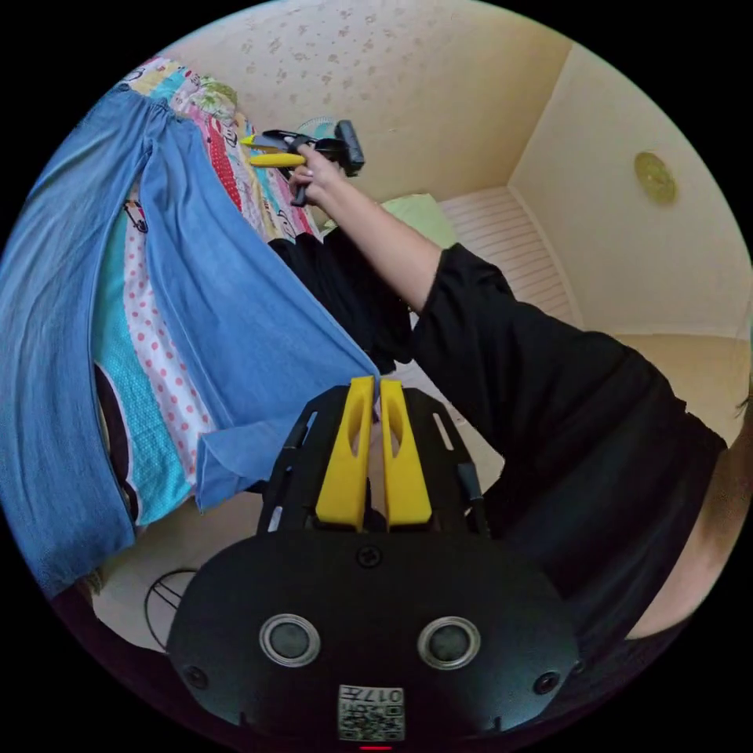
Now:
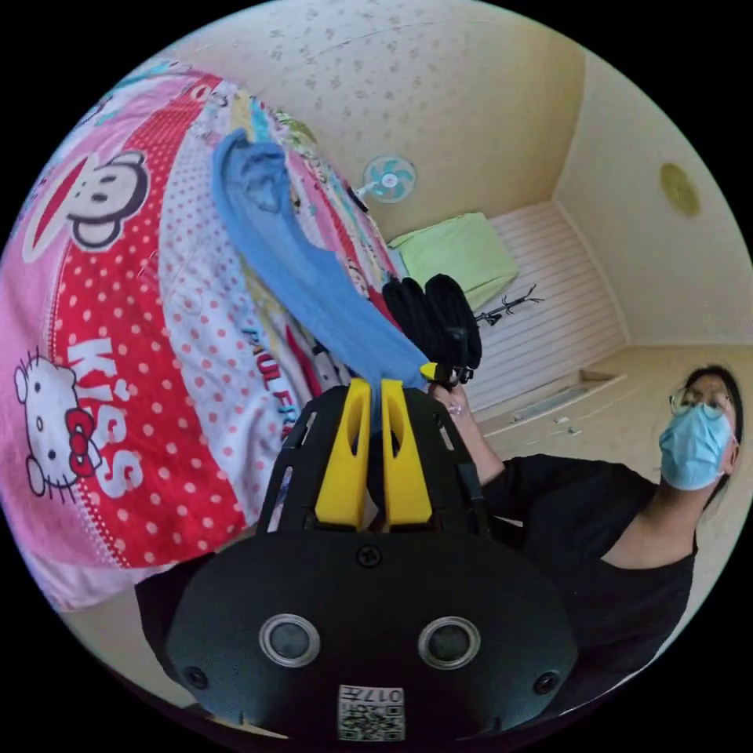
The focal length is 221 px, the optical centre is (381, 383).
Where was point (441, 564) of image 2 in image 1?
on the gripper
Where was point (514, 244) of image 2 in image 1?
[464, 229]
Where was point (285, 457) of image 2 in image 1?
on the gripper
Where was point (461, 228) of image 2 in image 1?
[406, 209]
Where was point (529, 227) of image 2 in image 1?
[480, 213]
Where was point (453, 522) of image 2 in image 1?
on the gripper
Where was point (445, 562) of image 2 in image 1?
on the gripper
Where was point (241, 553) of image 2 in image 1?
on the gripper
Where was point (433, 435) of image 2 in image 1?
on the gripper
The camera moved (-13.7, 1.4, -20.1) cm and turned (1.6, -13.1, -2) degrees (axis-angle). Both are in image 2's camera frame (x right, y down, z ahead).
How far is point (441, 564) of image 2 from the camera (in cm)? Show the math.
Match in image 1: it moves with the camera, so can't triangulate
Estimated depth ≈ 4.3 cm
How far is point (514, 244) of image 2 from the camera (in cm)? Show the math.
Match in image 1: (464, 229)
Lens distortion: too large to triangulate
Estimated depth ≈ 178.0 cm
